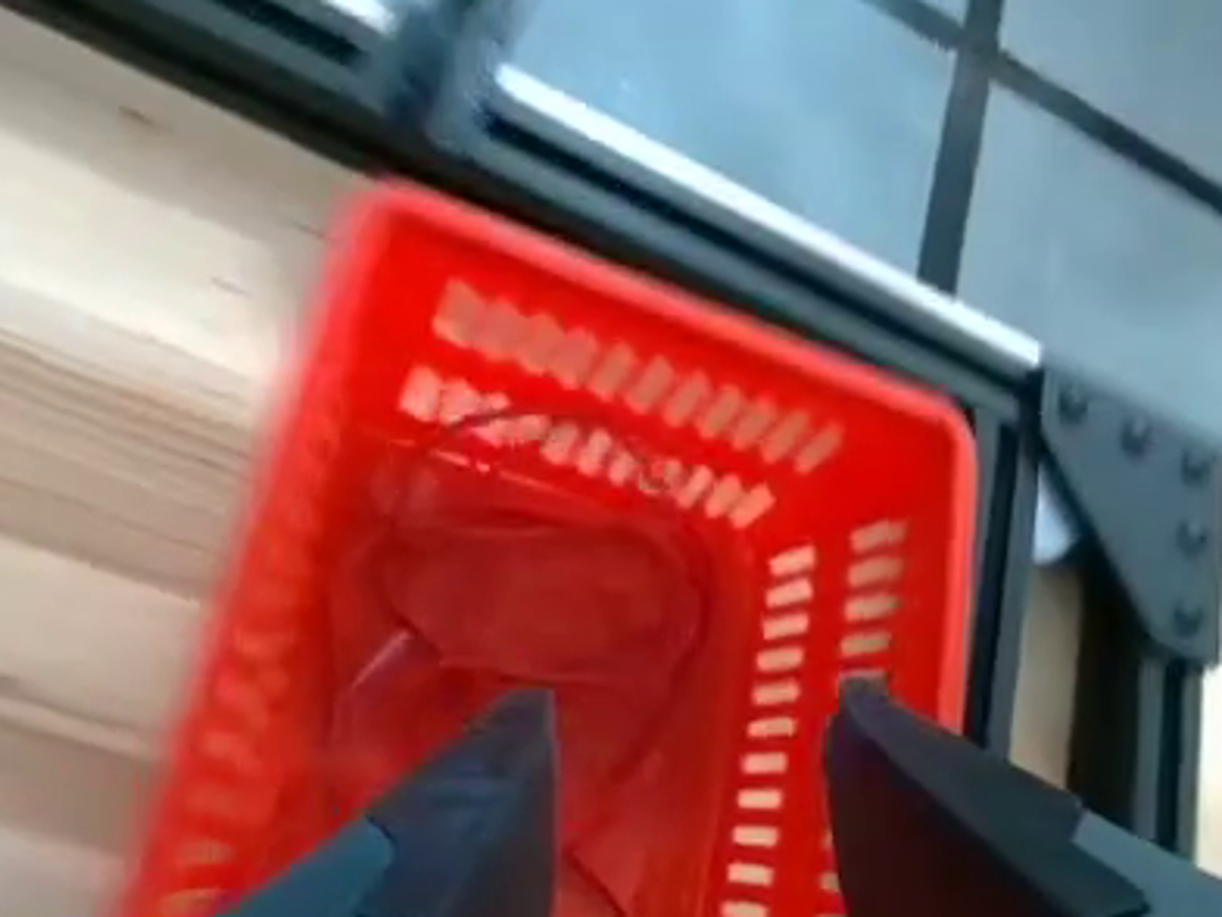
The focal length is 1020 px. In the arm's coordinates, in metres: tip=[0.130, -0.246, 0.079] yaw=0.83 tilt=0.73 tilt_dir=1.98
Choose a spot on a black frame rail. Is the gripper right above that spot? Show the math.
Black frame rail: pixel (384, 98)
Where the gripper would land: (498, 781)
Gap right in the image ≈ -0.033 m
Gap up in the image ≈ 0.127 m
Image right, in the arm's axes = (cos(yaw), sin(yaw)) = (cos(0.83), sin(0.83)) = (0.675, 0.738)
Image up, in the arm's axes = (-sin(yaw), cos(yaw)) = (-0.738, 0.675)
Move = gap right × image right + gap up × image up = -0.033 × (0.675, 0.738) + 0.127 × (-0.738, 0.675) = (-0.116, 0.061) m
Target = tip + move = (0.130, -0.246) + (-0.116, 0.061) = (0.014, -0.185) m
Distance to move = √((-0.116)² + 0.061²) = 0.131 m
Lined up (within 0.02 m)? 0.131 ≥ 0.02, so no
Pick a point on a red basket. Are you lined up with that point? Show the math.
Red basket: pixel (815, 460)
Where the gripper would land: (498, 781)
Gap right in the image ≈ 0.052 m
Gap up in the image ≈ 0.059 m
Image right, in the arm's axes = (cos(yaw), sin(yaw)) = (cos(0.83), sin(0.83)) = (0.675, 0.738)
Image up, in the arm's axes = (-sin(yaw), cos(yaw)) = (-0.738, 0.675)
Move = gap right × image right + gap up × image up = 0.052 × (0.675, 0.738) + 0.059 × (-0.738, 0.675) = (-0.008, 0.078) m
Target = tip + move = (0.130, -0.246) + (-0.008, 0.078) = (0.122, -0.168) m
Distance to move = √((-0.008)² + 0.078²) = 0.078 m
Lined up (within 0.02 m)? 0.078 ≥ 0.02, so no
